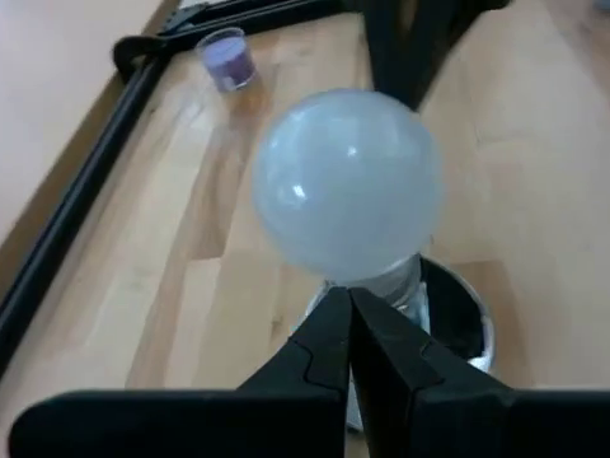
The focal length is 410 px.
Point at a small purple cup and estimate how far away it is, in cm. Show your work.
Position in the image: (221, 48)
Edges: (208, 69), (249, 48)
Span in pixels = √((249 − 208)² + (69 − 48)²) = 46 px
Actual span ≈ 4.6 cm
Depth = focal length × actual span ÷ span in pixels = 410 × 4.6 ÷ 46 = 41.0 cm
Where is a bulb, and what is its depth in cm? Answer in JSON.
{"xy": [348, 167], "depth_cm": 12.4}
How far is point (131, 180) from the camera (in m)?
0.38
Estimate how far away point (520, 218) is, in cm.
24.9
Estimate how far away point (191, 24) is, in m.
0.52
